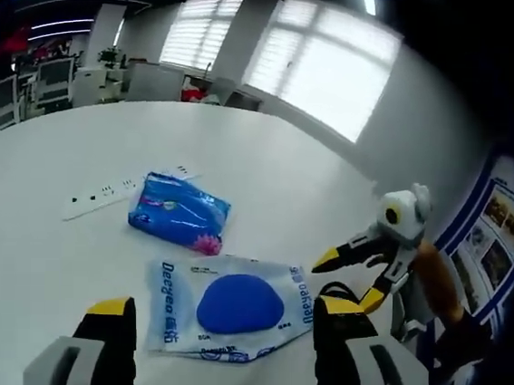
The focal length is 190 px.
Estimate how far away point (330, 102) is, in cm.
168.8
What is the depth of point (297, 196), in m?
0.501
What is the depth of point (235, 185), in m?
0.426
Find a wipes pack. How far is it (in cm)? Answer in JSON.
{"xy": [227, 309], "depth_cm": 19.6}
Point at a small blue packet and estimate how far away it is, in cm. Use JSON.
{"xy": [173, 211], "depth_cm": 25.1}
